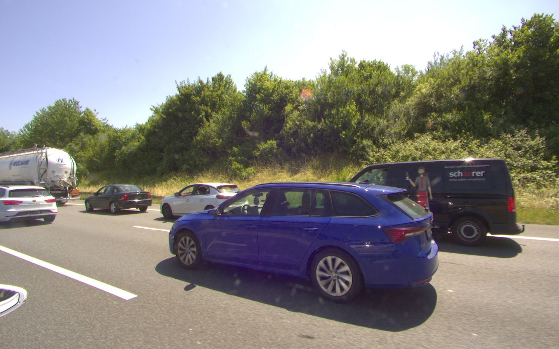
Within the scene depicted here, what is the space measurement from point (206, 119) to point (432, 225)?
28163 mm

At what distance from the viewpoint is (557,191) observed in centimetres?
1137

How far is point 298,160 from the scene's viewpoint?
2407cm

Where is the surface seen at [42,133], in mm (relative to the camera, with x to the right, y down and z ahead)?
(-43302, -8051, 52063)

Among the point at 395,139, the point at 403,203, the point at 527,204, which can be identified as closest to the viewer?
the point at 403,203

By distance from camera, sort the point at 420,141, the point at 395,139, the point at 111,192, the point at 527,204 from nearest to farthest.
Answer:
the point at 527,204 < the point at 111,192 < the point at 420,141 < the point at 395,139

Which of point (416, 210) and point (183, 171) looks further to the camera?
point (183, 171)

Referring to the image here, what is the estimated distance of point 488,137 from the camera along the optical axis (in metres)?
17.1

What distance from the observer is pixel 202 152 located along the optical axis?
2871 cm

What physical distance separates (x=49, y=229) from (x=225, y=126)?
22.8 meters

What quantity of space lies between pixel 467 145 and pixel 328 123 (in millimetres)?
9492

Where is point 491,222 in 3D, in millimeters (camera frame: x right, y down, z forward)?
(4539, 880, 6133)

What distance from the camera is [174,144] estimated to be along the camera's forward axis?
104ft

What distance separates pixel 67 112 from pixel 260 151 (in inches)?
1766

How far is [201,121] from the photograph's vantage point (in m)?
30.6

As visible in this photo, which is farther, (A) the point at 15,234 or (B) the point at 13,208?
(B) the point at 13,208

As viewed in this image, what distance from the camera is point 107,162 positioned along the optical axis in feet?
135

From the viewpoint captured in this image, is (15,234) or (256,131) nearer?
(15,234)

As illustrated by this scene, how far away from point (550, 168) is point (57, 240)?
63.1 feet

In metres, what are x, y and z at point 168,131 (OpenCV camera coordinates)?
(-12.47, -5.24, 31.92)

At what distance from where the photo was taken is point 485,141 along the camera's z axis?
16171mm

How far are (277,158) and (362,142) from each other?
7334mm

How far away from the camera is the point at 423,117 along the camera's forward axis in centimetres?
2225
